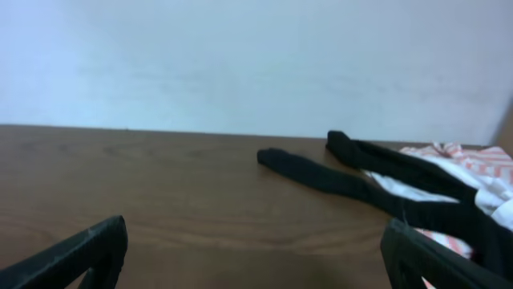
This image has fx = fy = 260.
Say whether the black garment at [458, 220] is less than 17 cm from the pincer tips.
Answer:
No
